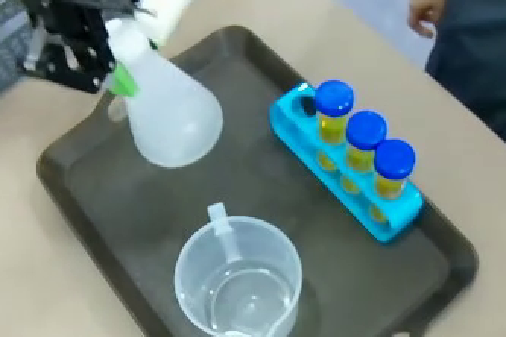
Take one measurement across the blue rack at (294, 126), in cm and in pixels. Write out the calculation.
True span ≈ 17.3 cm
Edges: (280, 97), (408, 225)
Apparent span = √((408 − 280)² + (225 − 97)²) = 181 px
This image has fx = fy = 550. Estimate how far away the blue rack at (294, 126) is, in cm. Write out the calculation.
Depth = focal length × true span ÷ apparent span = 550 × 17.3 ÷ 181 = 52.6 cm
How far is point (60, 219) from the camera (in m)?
0.567
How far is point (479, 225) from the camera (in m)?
0.528
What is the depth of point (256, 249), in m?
0.460
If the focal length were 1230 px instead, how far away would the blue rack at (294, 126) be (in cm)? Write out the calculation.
Depth = focal length × true span ÷ apparent span = 1230 × 17.3 ÷ 181 = 117.6 cm
